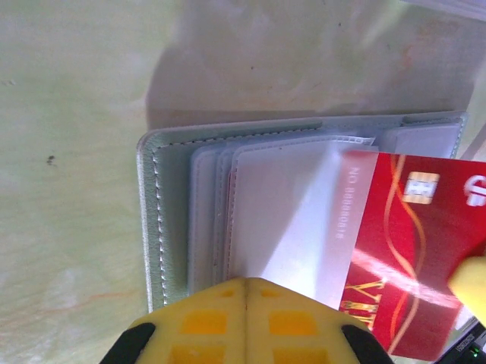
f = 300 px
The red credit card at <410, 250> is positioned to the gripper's right.
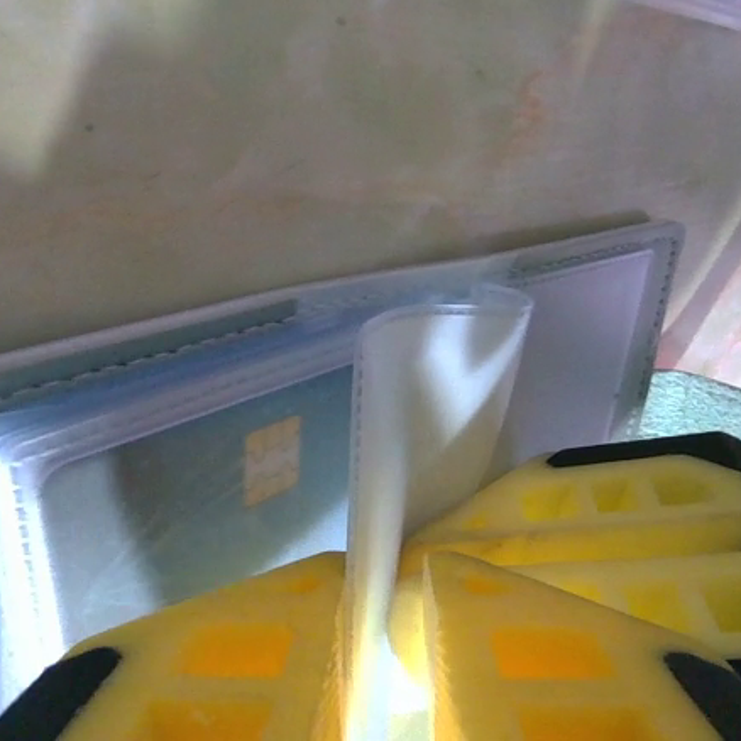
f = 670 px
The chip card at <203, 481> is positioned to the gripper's left.
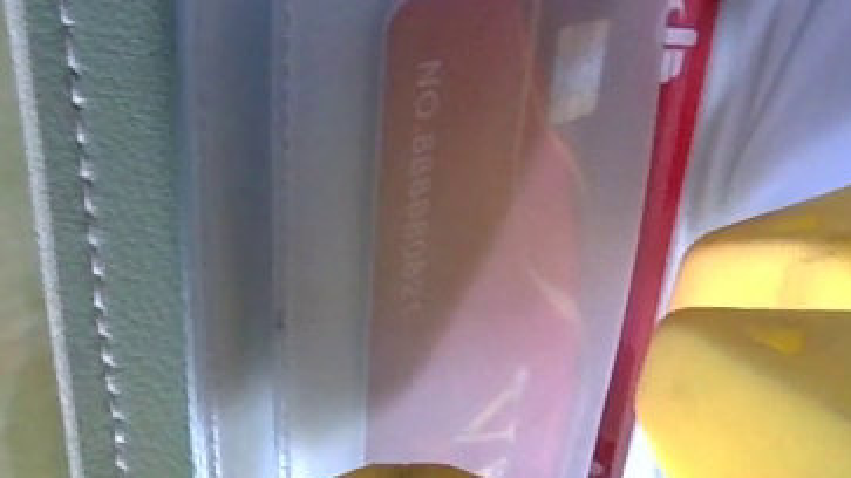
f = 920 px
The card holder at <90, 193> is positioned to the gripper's left.
